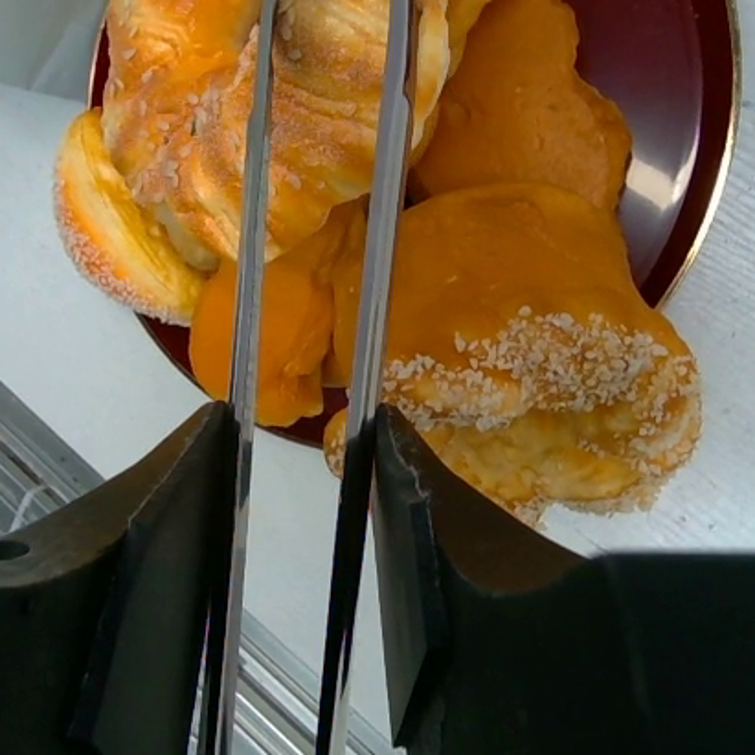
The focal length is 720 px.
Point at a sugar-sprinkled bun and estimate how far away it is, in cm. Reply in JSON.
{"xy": [548, 386], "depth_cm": 20.8}
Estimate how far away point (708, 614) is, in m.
0.032
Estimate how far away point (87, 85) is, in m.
0.391
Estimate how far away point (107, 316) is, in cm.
41.9
